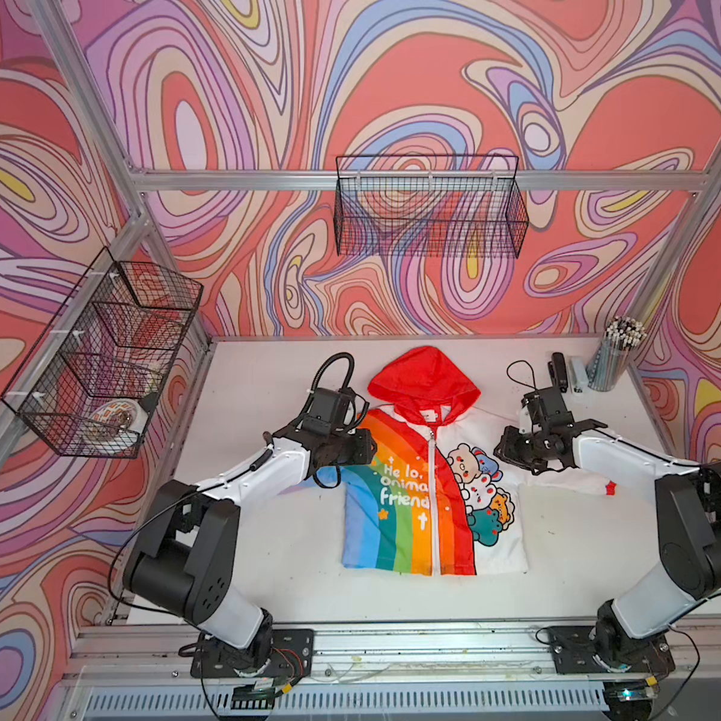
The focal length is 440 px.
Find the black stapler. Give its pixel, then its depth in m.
(559, 374), 1.101 m
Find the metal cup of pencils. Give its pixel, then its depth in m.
(607, 365), 1.046 m
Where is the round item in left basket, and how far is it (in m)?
(113, 419), 0.748 m
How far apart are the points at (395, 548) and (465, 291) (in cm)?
66.2
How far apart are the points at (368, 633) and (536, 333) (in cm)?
87.7
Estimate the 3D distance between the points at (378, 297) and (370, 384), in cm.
25.3
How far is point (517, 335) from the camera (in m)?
1.26
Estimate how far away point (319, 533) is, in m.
0.91
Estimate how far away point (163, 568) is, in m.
0.46
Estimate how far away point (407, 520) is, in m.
0.89
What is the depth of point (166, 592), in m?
0.45
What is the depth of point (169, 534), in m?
0.49
